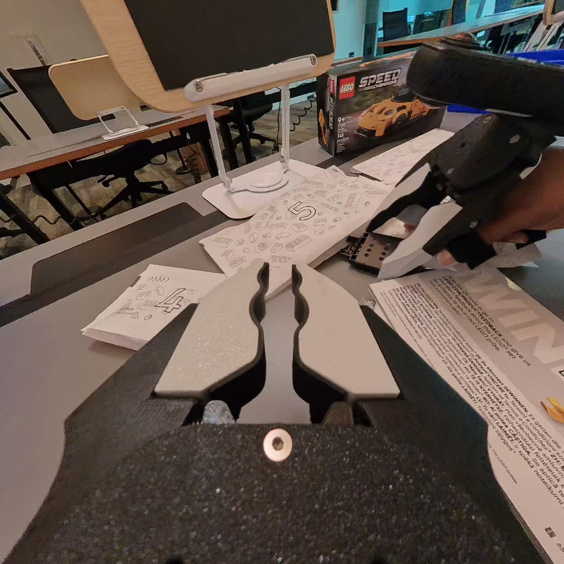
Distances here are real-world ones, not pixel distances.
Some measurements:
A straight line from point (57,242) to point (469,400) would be 593 millimeters long.
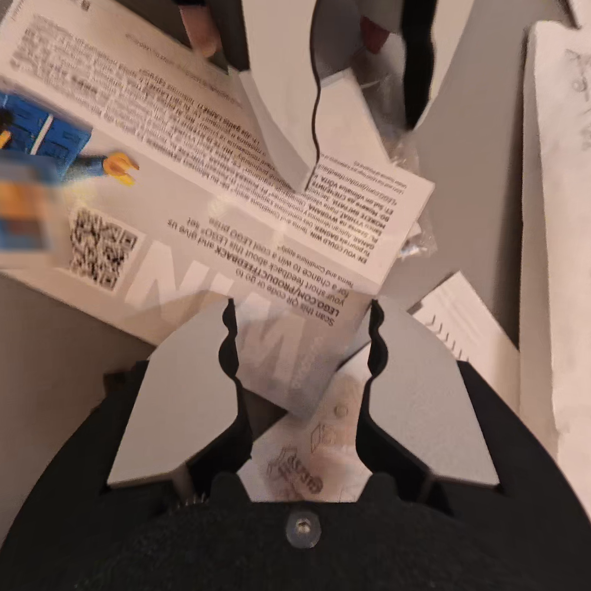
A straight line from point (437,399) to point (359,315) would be 79 millimeters long.
